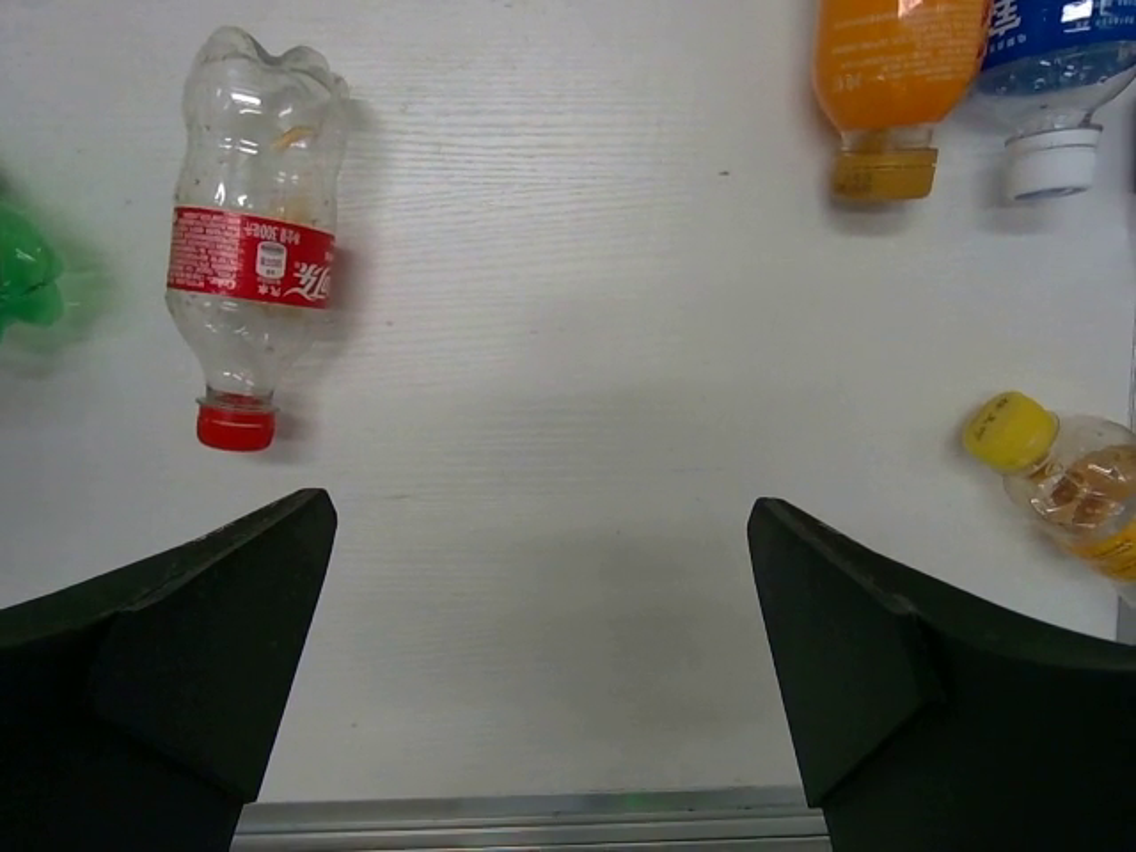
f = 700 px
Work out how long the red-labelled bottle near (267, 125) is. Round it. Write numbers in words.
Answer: sixteen centimetres
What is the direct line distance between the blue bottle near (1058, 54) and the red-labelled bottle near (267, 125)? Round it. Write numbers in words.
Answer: thirty centimetres
